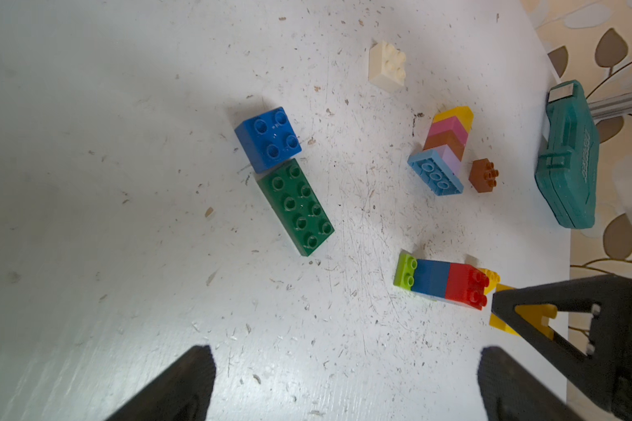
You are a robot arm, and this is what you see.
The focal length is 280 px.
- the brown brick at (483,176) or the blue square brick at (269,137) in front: the blue square brick
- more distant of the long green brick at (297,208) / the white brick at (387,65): the white brick
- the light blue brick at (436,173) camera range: 29 cm
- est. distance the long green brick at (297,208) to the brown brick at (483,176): 28 cm
